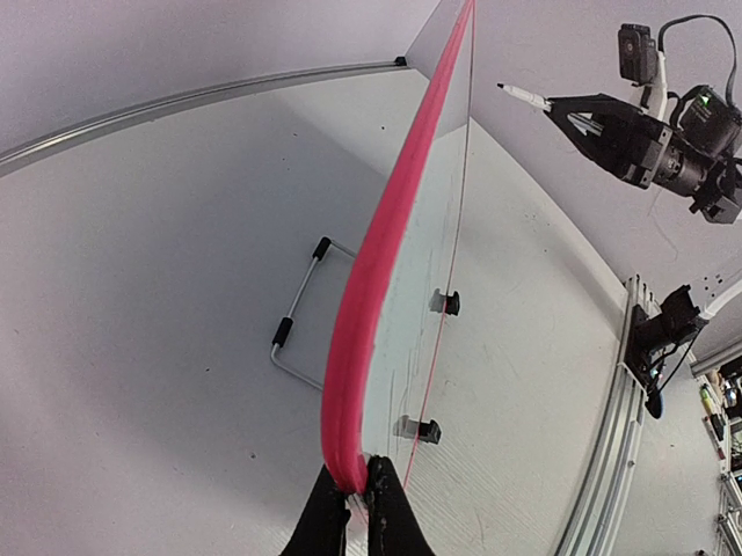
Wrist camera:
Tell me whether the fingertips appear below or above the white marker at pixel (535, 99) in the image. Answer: In the image, the fingertips are below the white marker at pixel (535, 99).
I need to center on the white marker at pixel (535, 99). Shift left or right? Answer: Confirmed: right.
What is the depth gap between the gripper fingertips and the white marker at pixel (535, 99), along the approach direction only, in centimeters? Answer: Approximately 26.6 centimeters.
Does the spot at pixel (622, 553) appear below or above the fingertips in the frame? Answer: In the frame, the spot at pixel (622, 553) is below the fingertips.
